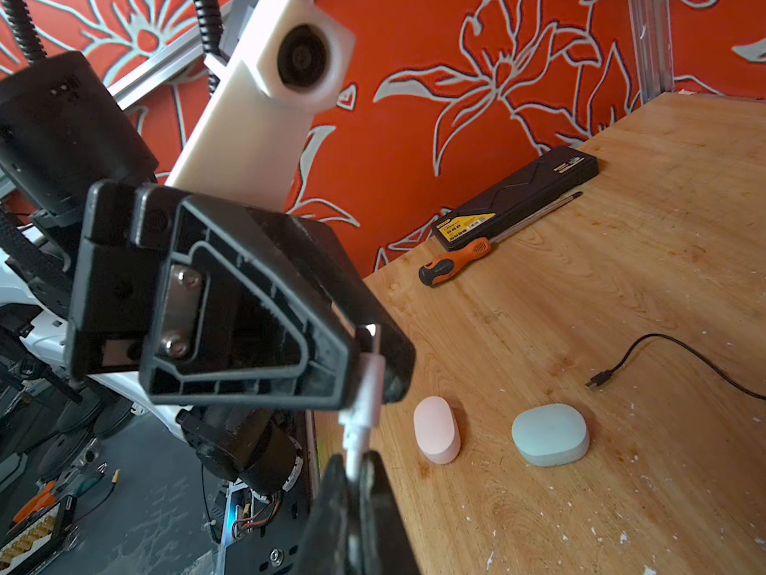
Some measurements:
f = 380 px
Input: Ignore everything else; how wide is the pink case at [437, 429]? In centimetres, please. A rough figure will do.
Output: I'd estimate 4 centimeters.
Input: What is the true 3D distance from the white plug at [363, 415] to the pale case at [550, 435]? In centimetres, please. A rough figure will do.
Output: About 30 centimeters apart.
